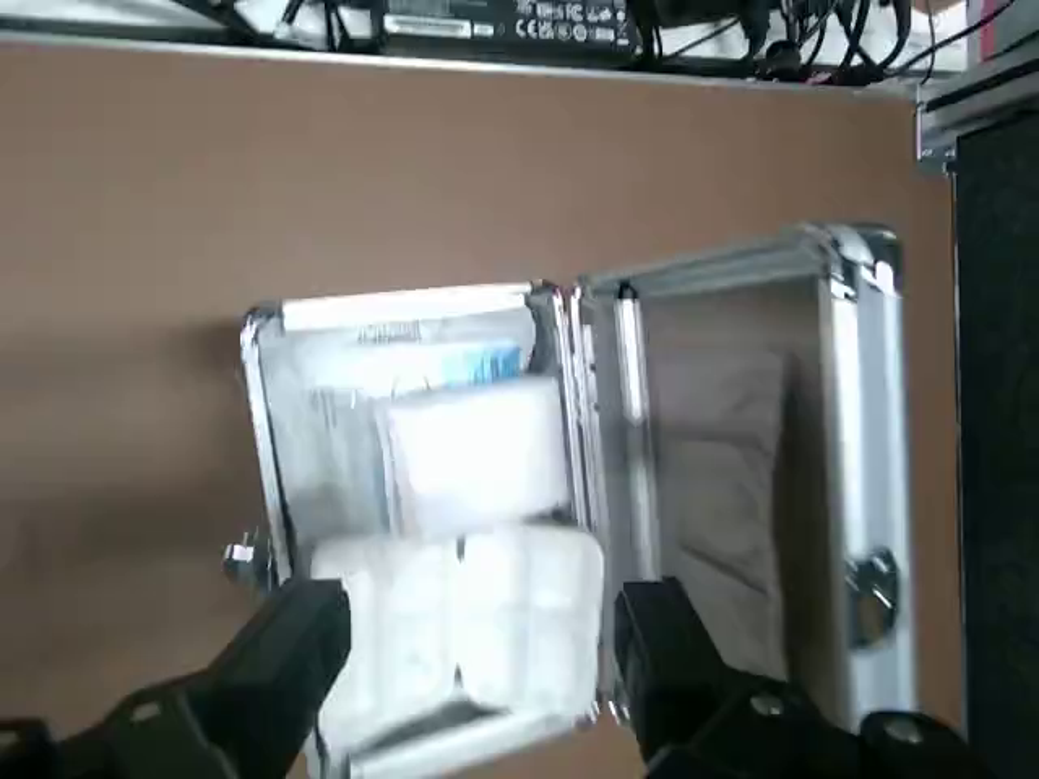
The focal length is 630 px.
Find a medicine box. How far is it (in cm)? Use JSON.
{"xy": [750, 487], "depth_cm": 26.3}
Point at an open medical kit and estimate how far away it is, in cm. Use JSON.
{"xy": [268, 437], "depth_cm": 29.2}
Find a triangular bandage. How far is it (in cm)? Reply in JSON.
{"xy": [528, 625], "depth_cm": 34.2}
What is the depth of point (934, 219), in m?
0.599
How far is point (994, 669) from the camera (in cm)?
64.9
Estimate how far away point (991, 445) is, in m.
0.638
